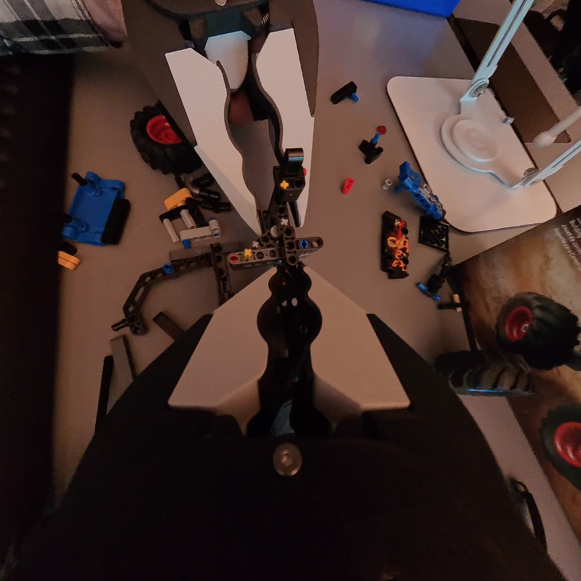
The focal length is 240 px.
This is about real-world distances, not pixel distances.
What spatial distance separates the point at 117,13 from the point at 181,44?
11.6 centimetres

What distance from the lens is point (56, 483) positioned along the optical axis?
0.140 metres

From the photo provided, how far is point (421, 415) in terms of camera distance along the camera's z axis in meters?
0.061

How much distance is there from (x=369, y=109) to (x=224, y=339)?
330mm

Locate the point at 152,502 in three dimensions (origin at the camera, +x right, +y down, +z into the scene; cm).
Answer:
(-2.5, 3.8, 4.3)

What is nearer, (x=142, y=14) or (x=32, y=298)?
(x=142, y=14)

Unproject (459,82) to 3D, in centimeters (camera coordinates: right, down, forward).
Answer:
(23.1, -28.5, 33.3)

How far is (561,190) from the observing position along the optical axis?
12.28 inches

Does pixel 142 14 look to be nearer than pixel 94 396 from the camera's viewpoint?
Yes

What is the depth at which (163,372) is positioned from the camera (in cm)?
7.2

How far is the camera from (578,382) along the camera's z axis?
160 mm

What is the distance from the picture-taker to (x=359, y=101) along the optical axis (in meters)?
0.289

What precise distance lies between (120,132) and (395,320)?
0.293 metres

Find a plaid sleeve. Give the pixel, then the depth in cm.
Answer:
[47, 28], 18.1 cm

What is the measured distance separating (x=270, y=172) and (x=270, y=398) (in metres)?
0.200

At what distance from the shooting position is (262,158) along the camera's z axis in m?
0.238

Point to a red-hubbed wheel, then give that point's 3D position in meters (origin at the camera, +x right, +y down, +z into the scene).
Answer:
(160, 138), at (-0.109, -0.128, 0.205)

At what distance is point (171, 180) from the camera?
212 millimetres

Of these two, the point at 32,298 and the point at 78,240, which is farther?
the point at 78,240

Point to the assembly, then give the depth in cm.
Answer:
[289,245], 14.4 cm
